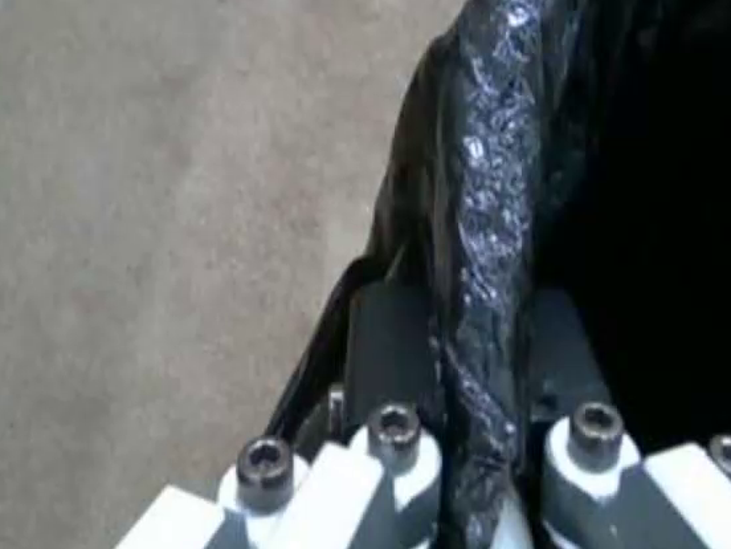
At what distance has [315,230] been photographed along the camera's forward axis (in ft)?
1.979

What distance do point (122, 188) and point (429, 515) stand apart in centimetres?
53.0

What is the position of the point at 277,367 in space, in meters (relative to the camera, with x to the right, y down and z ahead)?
(-0.069, 0.056, 0.523)

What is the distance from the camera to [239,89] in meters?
0.665

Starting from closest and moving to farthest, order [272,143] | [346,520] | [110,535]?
1. [346,520]
2. [110,535]
3. [272,143]

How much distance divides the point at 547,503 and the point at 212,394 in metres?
0.433

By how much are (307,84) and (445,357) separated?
628 millimetres

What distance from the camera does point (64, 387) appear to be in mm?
470

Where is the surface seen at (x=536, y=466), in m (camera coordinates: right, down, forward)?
(0.026, 0.022, 0.097)

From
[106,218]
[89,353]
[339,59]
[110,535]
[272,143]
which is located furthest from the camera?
[339,59]

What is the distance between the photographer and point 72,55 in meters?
0.625

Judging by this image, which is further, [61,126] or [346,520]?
[61,126]

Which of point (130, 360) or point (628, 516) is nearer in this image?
point (628, 516)

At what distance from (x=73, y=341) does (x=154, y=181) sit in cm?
13.7

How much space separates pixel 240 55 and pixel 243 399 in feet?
1.019

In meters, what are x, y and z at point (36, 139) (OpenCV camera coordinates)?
(-0.280, -0.086, 0.566)

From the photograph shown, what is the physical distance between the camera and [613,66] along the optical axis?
153mm

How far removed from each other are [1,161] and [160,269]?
14.9 centimetres

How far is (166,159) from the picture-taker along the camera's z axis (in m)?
0.595

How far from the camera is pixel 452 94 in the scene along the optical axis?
0.358 feet

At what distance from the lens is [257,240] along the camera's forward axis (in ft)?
1.903

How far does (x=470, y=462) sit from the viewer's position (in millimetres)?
90

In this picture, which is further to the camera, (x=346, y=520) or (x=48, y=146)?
(x=48, y=146)
